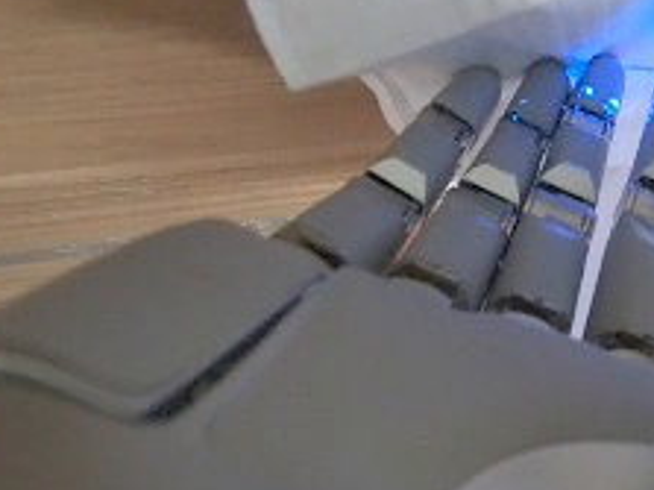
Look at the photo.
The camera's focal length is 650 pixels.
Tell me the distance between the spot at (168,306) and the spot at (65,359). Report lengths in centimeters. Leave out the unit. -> 0.9
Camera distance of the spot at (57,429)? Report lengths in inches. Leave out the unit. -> 2.6
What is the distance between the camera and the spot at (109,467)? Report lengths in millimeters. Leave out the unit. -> 65
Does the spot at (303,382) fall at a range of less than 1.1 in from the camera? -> no
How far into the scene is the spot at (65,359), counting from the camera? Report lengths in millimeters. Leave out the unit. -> 71
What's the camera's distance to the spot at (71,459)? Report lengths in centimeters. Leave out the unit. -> 6.5
